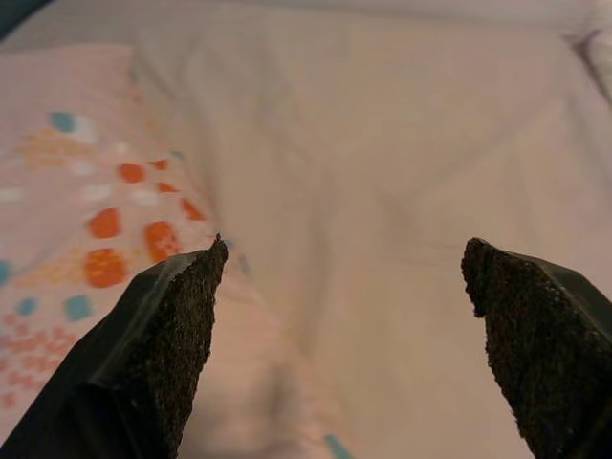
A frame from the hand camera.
Is the point at (263, 297) nearer the camera than the point at (169, 295), or is it the reverse?
a. the point at (263, 297)
b. the point at (169, 295)
Answer: b
Tell me the distance from the viewpoint to the point at (261, 103).
a. 1.175m
b. 0.641m
Answer: b
Does the camera see the point at (510, 311) from a shorter distance than the point at (117, 88)?
a. Yes
b. No
Answer: a
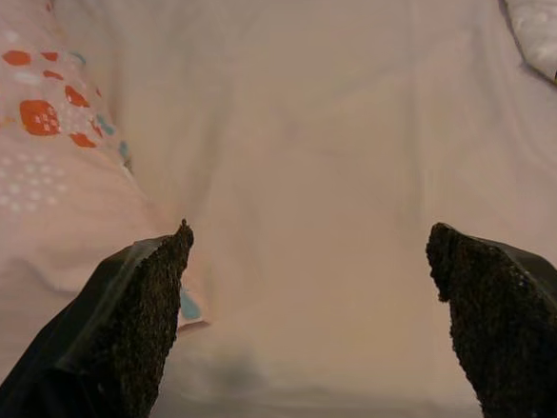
Is the point at (57, 259) nearer the camera than the point at (231, 239), or is it the reverse?
a. the point at (231, 239)
b. the point at (57, 259)
Answer: b
Tell me the distance from the viewpoint to the point at (551, 327).
a. 0.094m
b. 0.212m
c. 0.063m
d. 0.141m
Answer: c
Does the camera see the point at (246, 177) from a shorter distance than the point at (29, 124)?
a. Yes
b. No
Answer: b
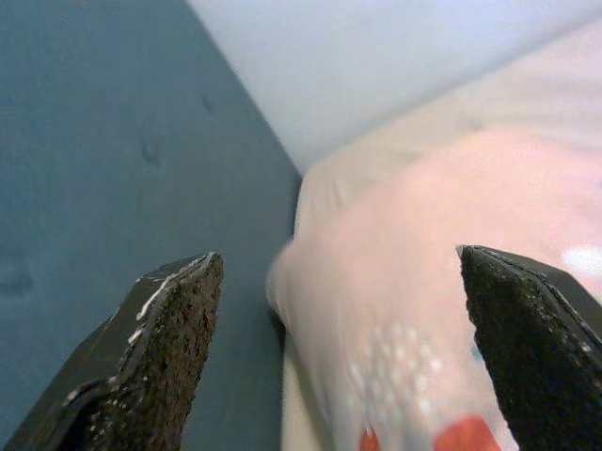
Is the point at (179, 396) nearer the camera than the point at (379, 225), or is it the reverse?
a. the point at (179, 396)
b. the point at (379, 225)
Answer: a
Tell me the distance from the viewpoint to the point at (370, 239).
a. 0.346m
b. 1.267m
c. 0.663m
Answer: a
Does the camera see the point at (137, 102) from a shorter distance than the point at (518, 396)?
a. No
b. Yes
Answer: a
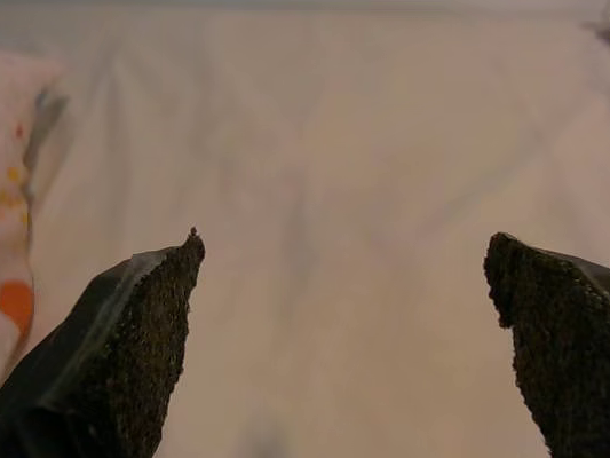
Is the point at (78, 221) nearer the camera than the point at (347, 362), or is it the reverse?
a. the point at (78, 221)
b. the point at (347, 362)
Answer: b
Tell me the distance from the viewpoint to the point at (72, 6).
a. 0.391m
b. 0.570m
c. 0.268m
d. 0.832m
Answer: d
Does the camera see the point at (243, 108) from a shorter distance than the point at (311, 231)?
a. No
b. Yes
Answer: a
